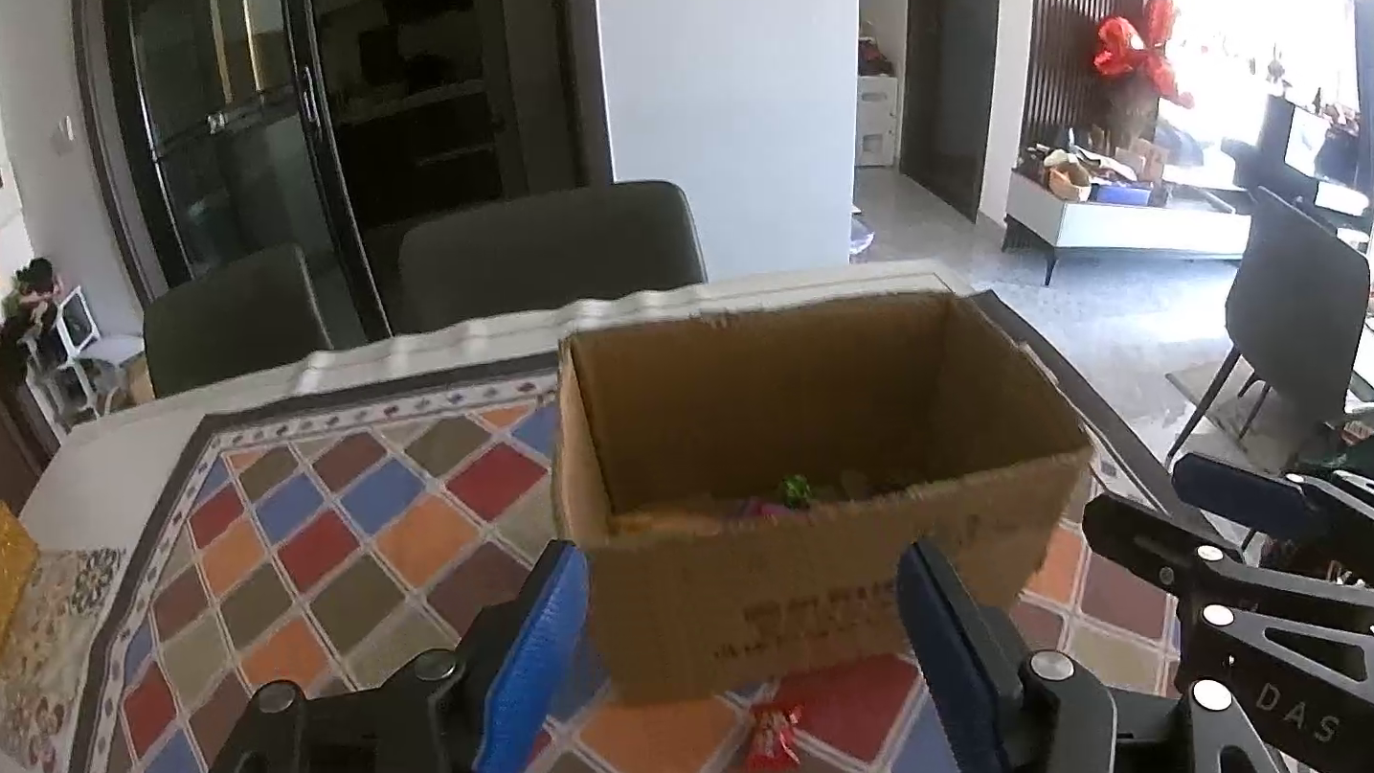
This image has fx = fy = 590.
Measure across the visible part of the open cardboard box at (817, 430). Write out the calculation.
True span: about 19.8 cm
Endpoints: (800, 305), (849, 661)
Span in pixels = sqrt((849 - 800)^2 + (661 - 305)^2) = 359 px
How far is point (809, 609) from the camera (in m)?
0.251
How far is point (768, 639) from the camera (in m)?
0.263
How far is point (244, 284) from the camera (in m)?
0.616
